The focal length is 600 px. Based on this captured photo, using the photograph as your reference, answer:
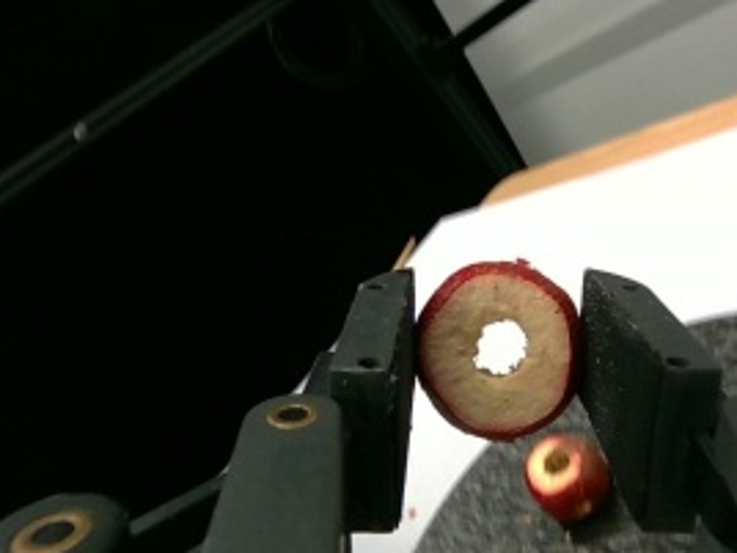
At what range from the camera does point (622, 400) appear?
0.080m

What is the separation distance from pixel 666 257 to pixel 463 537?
183 millimetres

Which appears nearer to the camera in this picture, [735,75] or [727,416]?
[727,416]

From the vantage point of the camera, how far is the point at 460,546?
0.219m

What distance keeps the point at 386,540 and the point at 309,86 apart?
4.362 ft

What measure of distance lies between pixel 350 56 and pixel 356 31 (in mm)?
60

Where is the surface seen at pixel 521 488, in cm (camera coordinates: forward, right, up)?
(22.3, 5.9, -8.2)

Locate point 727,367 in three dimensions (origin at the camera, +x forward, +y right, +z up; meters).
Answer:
(0.192, 0.125, -0.032)

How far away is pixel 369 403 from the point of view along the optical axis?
0.244 ft

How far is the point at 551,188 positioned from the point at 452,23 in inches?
53.47

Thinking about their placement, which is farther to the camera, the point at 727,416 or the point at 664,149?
the point at 664,149

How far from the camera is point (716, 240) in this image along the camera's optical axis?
0.279m

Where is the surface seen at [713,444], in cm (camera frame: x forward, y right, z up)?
(6.5, 4.1, -2.0)

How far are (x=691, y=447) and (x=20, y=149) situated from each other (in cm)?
130.1

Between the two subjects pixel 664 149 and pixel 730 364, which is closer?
pixel 730 364

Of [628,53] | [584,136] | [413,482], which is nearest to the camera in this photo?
[413,482]

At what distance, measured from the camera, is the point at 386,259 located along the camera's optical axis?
1.545m

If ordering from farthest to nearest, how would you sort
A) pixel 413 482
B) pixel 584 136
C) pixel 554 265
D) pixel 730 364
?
pixel 584 136
pixel 554 265
pixel 413 482
pixel 730 364

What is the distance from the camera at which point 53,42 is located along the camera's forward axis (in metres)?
1.208

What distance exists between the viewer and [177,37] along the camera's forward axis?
132.0cm

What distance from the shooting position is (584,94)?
1591 millimetres

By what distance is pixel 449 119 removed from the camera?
1.502m

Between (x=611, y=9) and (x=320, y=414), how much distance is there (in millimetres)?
1612
